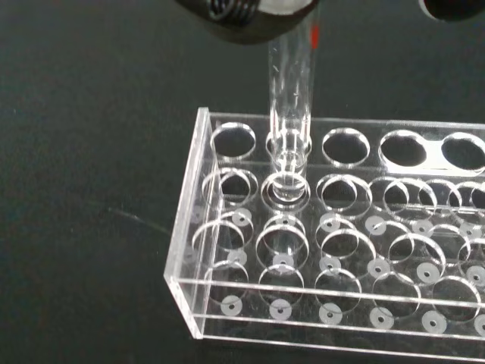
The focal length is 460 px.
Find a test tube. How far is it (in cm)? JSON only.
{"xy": [292, 51], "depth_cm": 15.1}
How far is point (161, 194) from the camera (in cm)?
27.4
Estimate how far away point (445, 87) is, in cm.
31.0
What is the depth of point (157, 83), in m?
0.326
